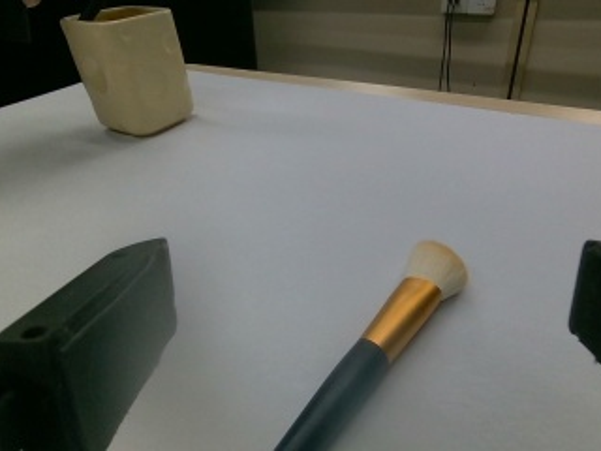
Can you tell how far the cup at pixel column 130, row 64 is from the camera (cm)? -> ~39cm
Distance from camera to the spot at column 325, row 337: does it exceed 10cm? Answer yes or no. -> yes
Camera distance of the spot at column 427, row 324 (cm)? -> ~20cm
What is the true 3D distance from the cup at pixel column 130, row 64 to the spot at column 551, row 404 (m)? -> ~0.41m
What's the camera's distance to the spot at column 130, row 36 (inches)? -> ~15in
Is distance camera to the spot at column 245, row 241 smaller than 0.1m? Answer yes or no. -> no
